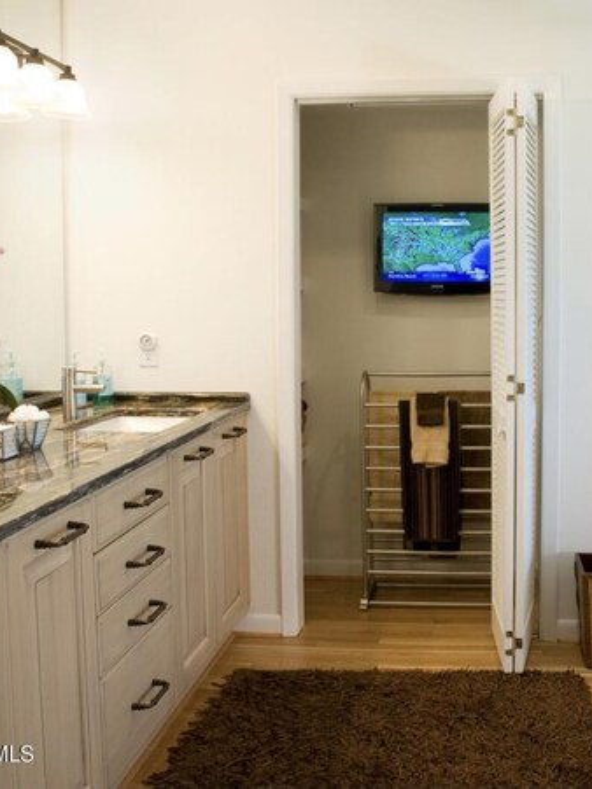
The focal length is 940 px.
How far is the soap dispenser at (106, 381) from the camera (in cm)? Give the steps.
Opposite edges: (104, 359), (101, 402)
Physical span ≈ 17.2 cm
Apparent span = √((104 − 101)² + (402 − 359)²) = 43 px
Depth = focal length × physical span ÷ apparent span = 940 × 17.2 ÷ 43 = 376.0 cm
